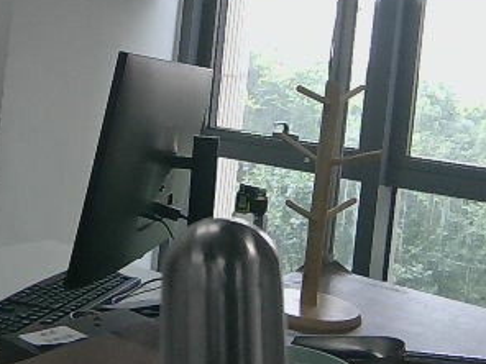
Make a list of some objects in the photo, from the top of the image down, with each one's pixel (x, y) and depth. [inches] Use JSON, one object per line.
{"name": "black computer monitor", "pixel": [153, 176], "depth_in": 47.3}
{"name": "wooden tree stand", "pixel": [307, 309], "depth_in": 43.5}

